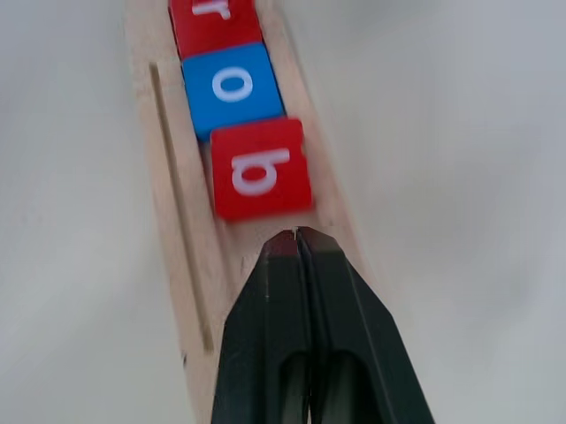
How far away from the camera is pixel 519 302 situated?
4.40 inches

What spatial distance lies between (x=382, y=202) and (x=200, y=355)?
77mm

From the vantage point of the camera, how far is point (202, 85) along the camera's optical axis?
11.4 centimetres

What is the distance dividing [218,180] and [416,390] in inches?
3.14

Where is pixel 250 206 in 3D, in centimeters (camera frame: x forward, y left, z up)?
(11.1, 0.9, 0.2)

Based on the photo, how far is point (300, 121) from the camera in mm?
110

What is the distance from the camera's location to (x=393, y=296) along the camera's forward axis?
11.3 centimetres

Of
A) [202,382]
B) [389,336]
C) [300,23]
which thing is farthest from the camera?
[300,23]

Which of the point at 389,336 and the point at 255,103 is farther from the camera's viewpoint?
the point at 255,103

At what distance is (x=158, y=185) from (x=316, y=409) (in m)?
0.082

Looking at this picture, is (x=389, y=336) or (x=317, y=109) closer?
(x=389, y=336)

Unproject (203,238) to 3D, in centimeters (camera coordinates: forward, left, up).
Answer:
(11.2, 2.4, -0.8)

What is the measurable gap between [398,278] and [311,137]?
5.4 cm

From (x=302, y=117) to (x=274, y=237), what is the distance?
0.148 ft

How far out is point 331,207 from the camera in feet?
0.367

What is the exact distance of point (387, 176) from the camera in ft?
0.409

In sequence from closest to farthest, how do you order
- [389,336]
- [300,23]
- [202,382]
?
[389,336], [202,382], [300,23]

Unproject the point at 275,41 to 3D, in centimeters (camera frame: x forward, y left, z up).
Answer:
(12.2, 0.1, 6.0)

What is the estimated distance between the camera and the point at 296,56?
0.458 ft

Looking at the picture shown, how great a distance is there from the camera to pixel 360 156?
12.8 cm

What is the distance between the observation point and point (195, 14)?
0.124 metres
